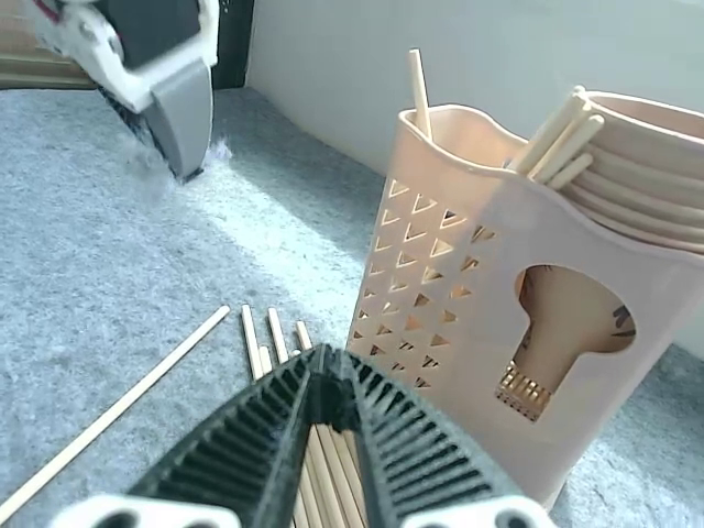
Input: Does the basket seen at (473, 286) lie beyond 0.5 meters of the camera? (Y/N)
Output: N
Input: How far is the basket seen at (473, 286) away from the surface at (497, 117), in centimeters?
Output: 32.9 centimeters
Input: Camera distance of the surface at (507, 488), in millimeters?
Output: 80 millimeters
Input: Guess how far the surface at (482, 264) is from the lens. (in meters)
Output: 0.218 meters
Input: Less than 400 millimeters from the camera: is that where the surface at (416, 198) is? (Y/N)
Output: Y
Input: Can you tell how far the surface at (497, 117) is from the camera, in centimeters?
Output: 50.1 centimeters
